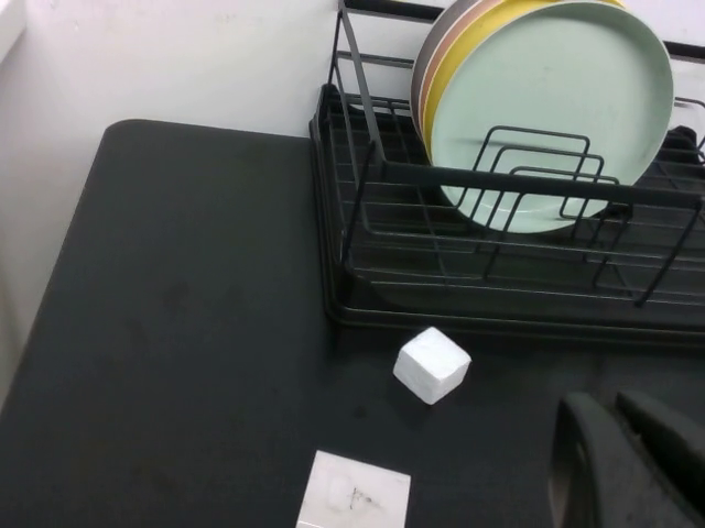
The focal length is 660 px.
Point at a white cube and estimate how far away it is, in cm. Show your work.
Location: (432, 365)
Edges: (406, 343), (455, 386)
Apparent span = √((455 - 406)² + (386 - 343)²) = 65 px
Real span ≈ 4.4 cm
Depth = focal length × real span / apparent span = 660 × 4.4 / 65 = 44.7 cm
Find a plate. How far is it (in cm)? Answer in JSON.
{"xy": [581, 68], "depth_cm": 54.2}
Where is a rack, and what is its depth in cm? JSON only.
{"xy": [618, 275], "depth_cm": 57.8}
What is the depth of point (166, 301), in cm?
47.6
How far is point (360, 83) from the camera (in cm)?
50.3
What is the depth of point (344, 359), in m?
0.462
